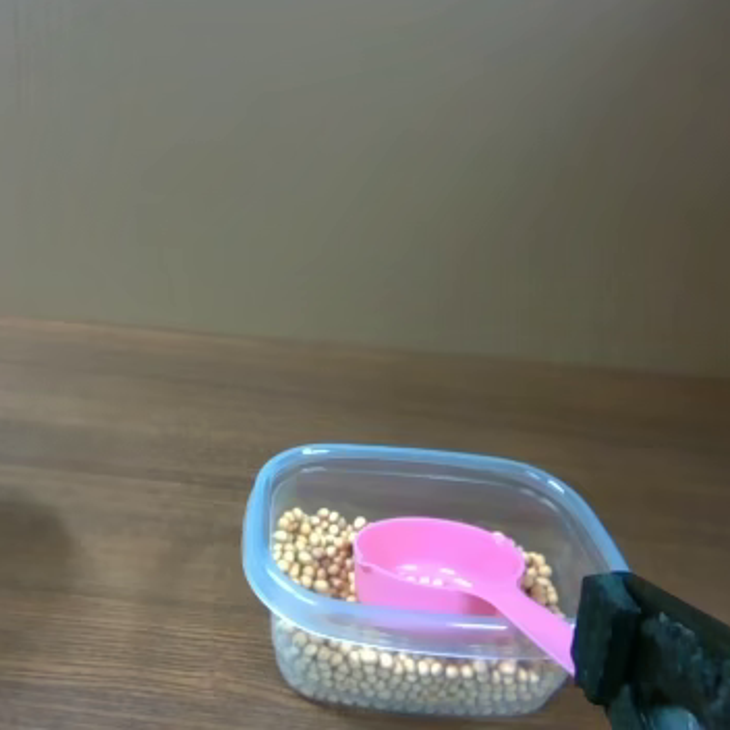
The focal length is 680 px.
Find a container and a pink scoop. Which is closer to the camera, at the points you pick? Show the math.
Container: at (397, 660), depth ≈ 26.3 cm
Pink scoop: at (434, 565), depth ≈ 31.9 cm
Depths: 26.3 < 31.9
Closer: container
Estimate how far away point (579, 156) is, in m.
0.562
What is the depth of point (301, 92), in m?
0.543
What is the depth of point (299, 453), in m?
0.333
